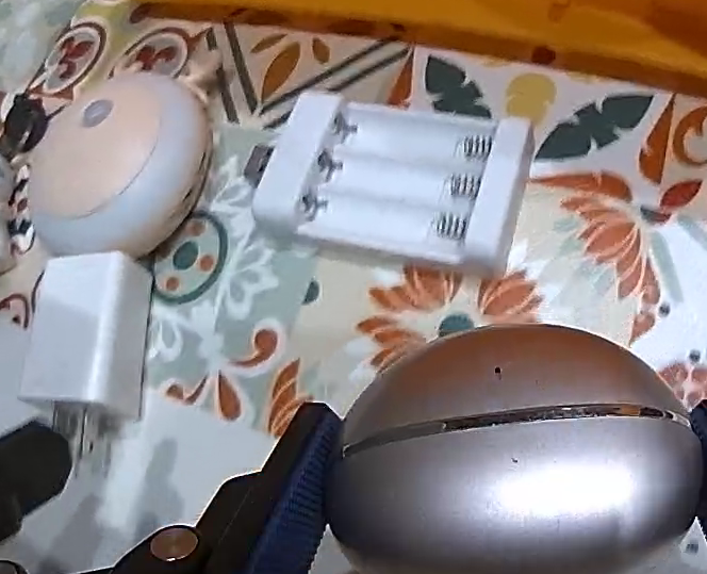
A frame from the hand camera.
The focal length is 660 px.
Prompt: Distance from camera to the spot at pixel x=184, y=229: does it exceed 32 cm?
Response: No

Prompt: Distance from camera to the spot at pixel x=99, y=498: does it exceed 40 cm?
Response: No

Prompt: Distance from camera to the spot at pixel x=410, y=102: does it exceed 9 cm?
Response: Yes

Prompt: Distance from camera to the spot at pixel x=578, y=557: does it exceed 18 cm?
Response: No

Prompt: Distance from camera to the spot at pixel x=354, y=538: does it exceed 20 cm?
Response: No

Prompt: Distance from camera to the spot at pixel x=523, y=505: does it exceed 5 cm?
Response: Yes

